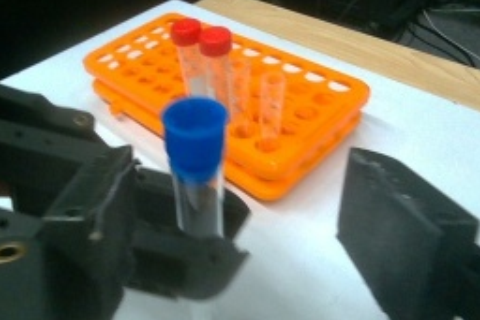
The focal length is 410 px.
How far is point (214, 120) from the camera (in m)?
0.10
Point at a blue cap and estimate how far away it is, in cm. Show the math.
Pixel: (194, 115)
Edges: (194, 98), (194, 180)
Apparent size = 180 - 98 = 82 px
Actual size ≈ 2.0 cm
Distance from the camera = focal length × actual size / apparent size = 410 × 2.0 / 82 = 10.0 cm
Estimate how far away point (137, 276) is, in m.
0.12
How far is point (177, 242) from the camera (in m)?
0.12
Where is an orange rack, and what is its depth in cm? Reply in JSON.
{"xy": [130, 66], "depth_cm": 37.8}
